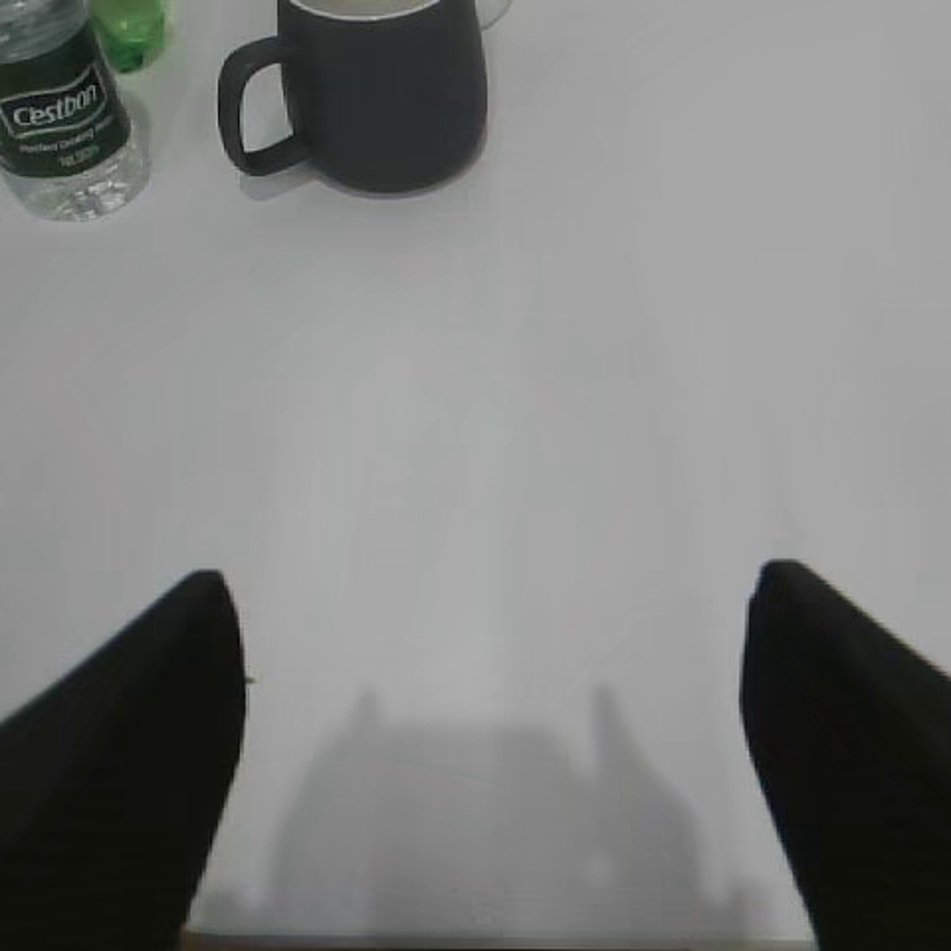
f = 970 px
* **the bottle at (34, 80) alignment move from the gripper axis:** left by 16.8 cm, up by 4.4 cm
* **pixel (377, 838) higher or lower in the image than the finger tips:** lower
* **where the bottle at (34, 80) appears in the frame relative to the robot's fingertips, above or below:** above
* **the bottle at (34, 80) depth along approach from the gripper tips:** 29.4 cm
